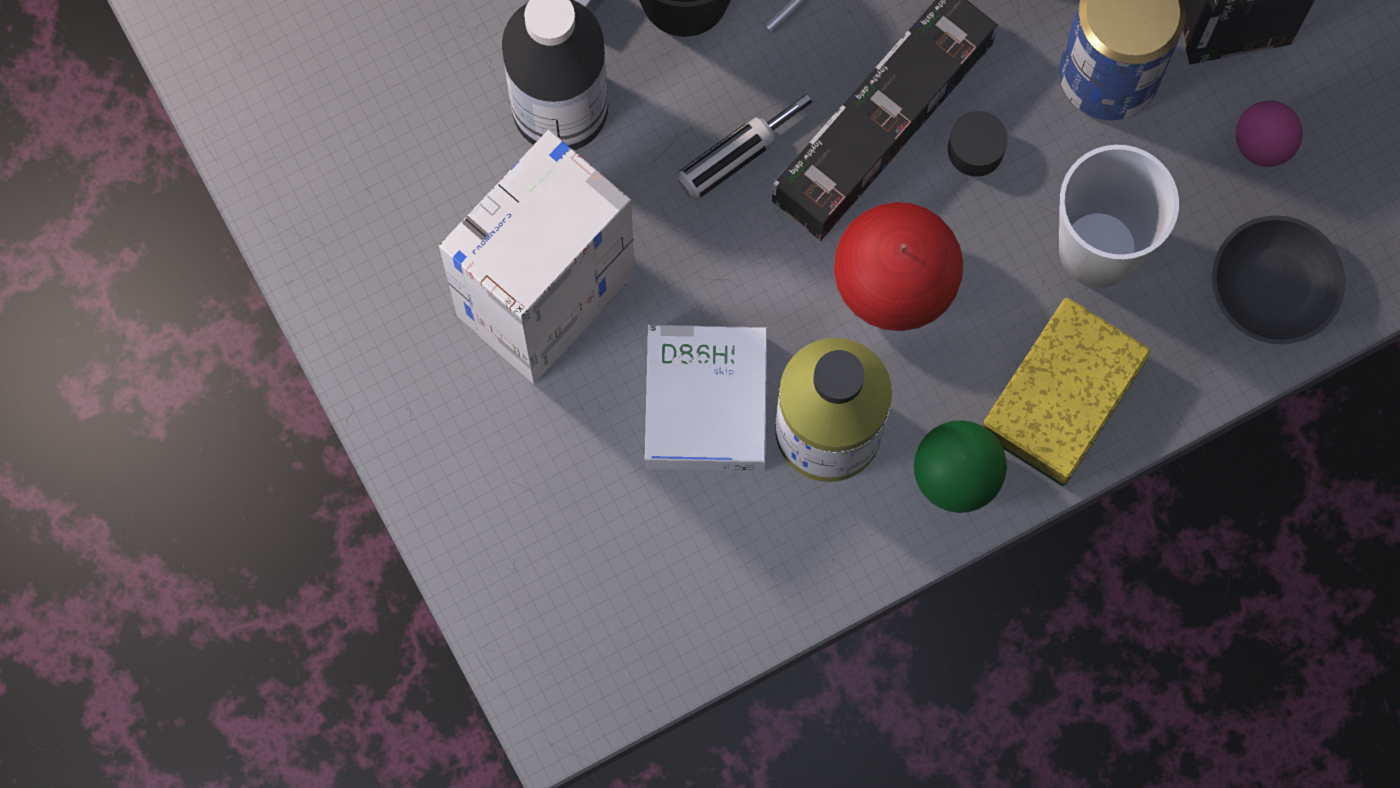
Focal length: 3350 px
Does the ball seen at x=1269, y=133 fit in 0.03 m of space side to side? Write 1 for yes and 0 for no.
0
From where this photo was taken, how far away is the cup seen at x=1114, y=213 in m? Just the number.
2.16
